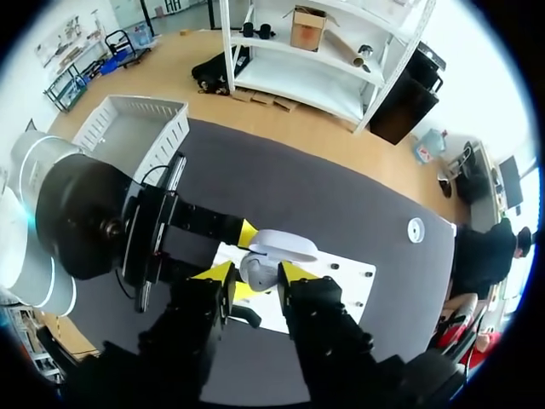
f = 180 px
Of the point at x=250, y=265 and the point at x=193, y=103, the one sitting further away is the point at x=193, y=103.
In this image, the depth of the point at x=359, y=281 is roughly 276 millimetres.
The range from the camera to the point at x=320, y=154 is 1238 millimetres.
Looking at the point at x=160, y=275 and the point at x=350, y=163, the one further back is the point at x=350, y=163.
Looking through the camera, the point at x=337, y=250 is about 301 millimetres away.
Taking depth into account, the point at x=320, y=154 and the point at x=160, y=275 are 1291 millimetres apart.
